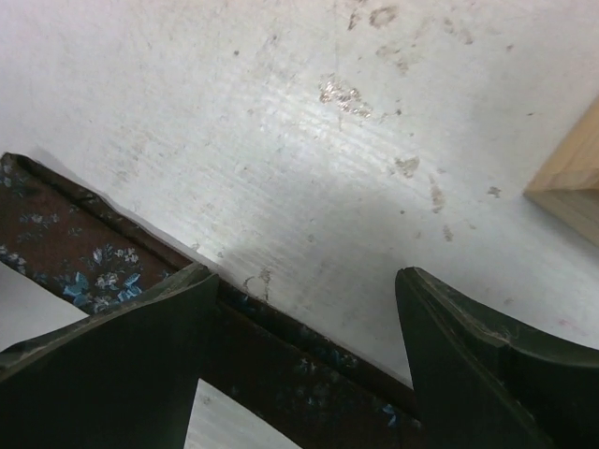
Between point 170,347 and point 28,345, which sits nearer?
point 28,345

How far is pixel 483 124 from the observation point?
0.145 meters

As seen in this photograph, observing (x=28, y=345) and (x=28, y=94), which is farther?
(x=28, y=94)

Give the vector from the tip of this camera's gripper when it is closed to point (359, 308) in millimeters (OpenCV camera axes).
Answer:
(21, 14, 5)

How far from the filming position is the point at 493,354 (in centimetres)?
7.1

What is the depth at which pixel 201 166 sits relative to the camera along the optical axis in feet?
0.529

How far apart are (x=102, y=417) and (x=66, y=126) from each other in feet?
0.444

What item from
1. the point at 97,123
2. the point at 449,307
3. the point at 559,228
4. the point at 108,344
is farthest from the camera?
the point at 97,123

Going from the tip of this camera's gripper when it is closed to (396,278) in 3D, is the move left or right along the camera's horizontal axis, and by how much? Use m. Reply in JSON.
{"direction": "right", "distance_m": 0.035}

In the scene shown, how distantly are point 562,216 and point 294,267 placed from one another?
0.097 metres

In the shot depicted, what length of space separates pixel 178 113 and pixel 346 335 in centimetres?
10.9

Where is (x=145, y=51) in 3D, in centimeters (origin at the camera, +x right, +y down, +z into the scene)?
(-6.1, -6.9, 16.2)

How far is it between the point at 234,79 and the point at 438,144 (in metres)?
0.081

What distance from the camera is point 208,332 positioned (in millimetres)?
140

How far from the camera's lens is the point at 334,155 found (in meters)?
0.153

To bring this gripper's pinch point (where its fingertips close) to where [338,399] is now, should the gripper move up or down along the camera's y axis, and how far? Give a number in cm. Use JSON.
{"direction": "down", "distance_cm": 4.5}

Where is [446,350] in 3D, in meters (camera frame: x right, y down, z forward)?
(0.035, 0.030, 0.096)

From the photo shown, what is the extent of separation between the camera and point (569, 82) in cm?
14.0

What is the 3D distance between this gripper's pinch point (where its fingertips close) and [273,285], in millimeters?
16

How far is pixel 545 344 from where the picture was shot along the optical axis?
0.245ft

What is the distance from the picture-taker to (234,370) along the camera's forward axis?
153mm

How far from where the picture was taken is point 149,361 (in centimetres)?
9.3

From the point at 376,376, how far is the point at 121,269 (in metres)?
0.104

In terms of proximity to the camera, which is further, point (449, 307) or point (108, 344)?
point (449, 307)

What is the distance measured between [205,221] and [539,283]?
0.420 feet

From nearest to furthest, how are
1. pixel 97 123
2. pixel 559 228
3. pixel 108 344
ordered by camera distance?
1. pixel 108 344
2. pixel 559 228
3. pixel 97 123

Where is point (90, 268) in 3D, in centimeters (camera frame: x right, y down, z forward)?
(-7.8, 1.7, 15.3)
